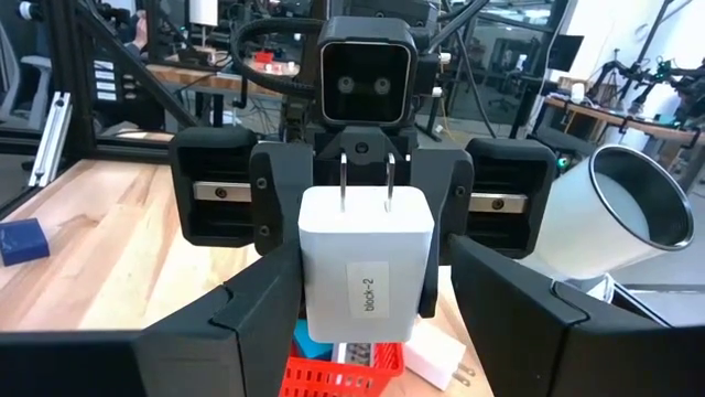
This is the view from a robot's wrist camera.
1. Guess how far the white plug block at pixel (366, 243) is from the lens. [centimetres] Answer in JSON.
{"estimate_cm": 9.6}
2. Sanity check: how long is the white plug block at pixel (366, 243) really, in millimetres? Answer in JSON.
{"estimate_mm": 49}
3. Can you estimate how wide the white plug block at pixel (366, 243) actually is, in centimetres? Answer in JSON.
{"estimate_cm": 3.4}
